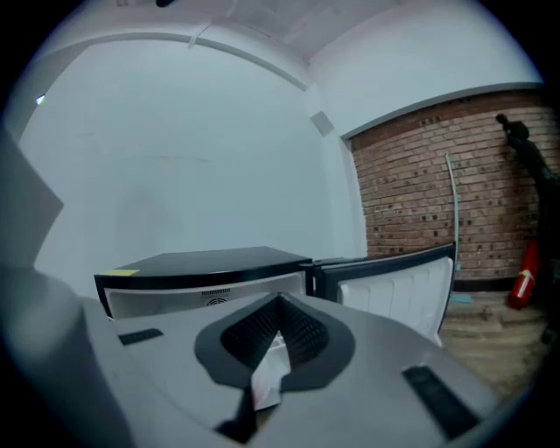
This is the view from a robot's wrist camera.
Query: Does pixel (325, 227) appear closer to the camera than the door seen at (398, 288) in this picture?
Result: No.
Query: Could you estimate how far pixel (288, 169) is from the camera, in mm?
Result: Depth: 828 mm.
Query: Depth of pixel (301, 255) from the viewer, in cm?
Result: 82 cm from the camera.
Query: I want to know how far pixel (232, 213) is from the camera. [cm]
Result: It's about 59 cm away.
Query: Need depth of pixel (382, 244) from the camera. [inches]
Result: Looks like 38 in.
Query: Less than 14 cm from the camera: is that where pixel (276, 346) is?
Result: No.
